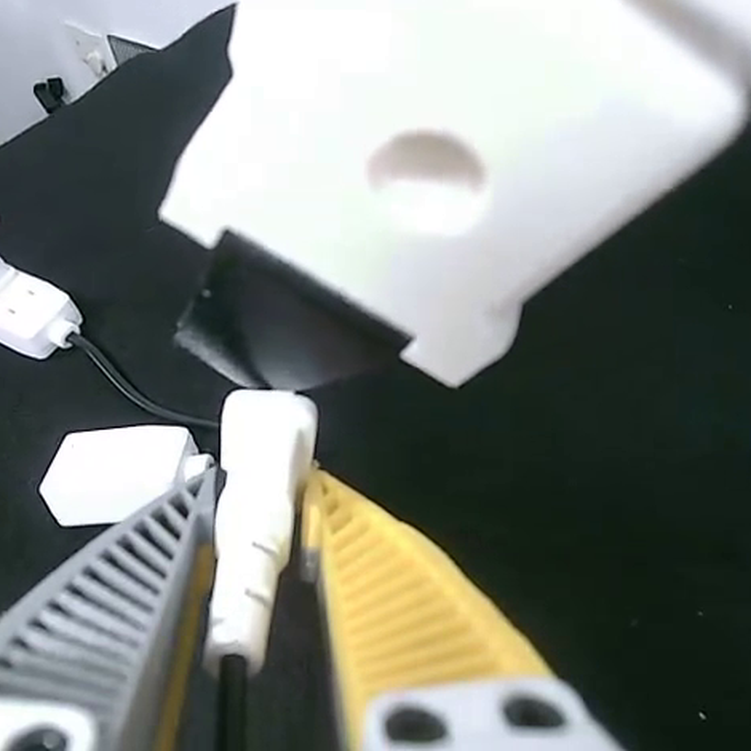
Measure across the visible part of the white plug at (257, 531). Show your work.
Real size ≈ 1.2 cm
Edge pixels: (215, 528), (293, 535)
Size in pixels = √((293 − 215)² + (535 − 528)²) = 78 px
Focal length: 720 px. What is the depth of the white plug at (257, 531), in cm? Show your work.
Depth = focal length × real size ÷ size in pixels = 720 × 1.2 ÷ 78 = 11.1 cm
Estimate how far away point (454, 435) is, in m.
0.28
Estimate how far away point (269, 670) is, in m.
0.23
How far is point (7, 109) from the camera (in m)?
1.56
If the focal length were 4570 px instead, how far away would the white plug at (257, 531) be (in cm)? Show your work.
Depth = focal length × real size ÷ size in pixels = 4570 × 1.2 ÷ 78 = 70.3 cm
